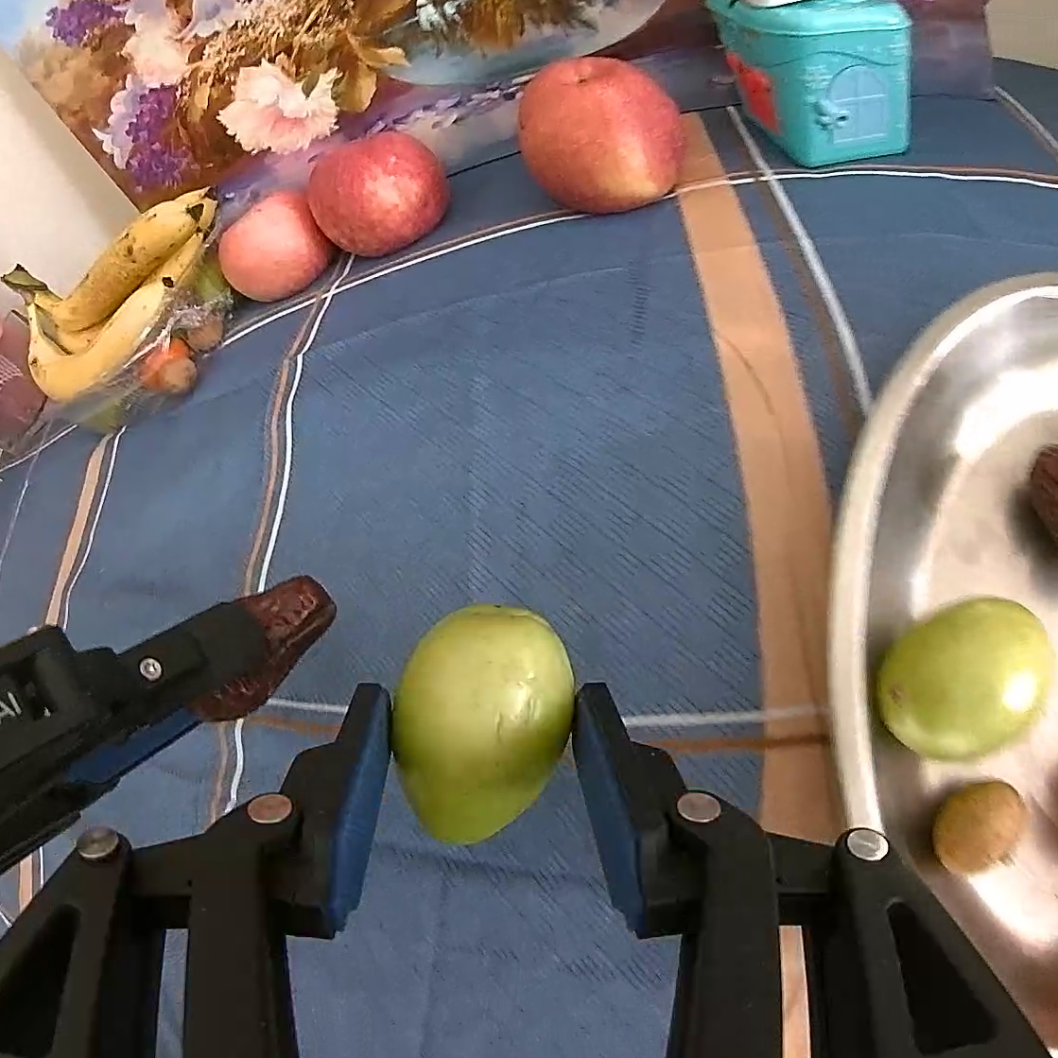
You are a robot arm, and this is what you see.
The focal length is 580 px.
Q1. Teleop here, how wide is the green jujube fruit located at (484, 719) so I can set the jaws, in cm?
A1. 3.5 centimeters

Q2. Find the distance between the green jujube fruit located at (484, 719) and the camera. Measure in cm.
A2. 10.4 centimeters

